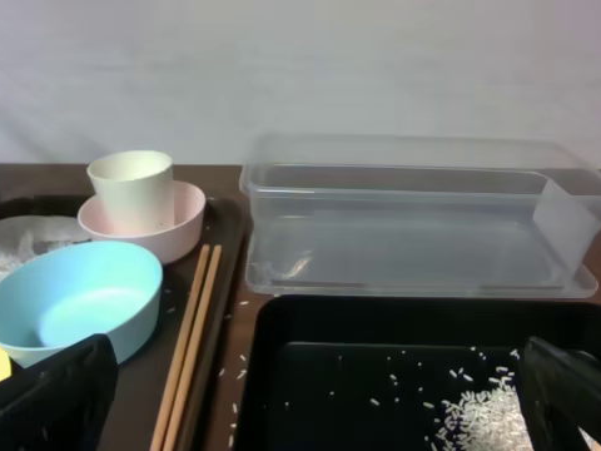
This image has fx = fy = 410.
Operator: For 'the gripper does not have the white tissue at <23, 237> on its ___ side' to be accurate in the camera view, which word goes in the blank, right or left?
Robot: right
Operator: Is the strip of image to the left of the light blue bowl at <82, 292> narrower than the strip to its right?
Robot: yes
